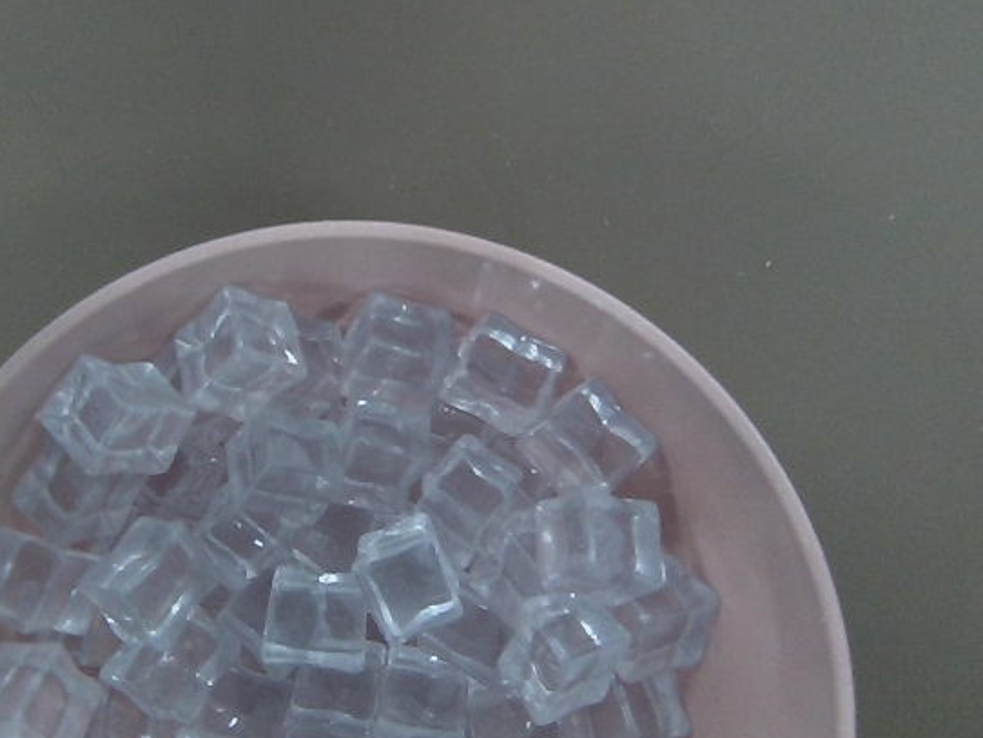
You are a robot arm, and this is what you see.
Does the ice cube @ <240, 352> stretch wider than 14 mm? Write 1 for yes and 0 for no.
1
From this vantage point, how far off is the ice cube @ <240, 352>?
213 mm.
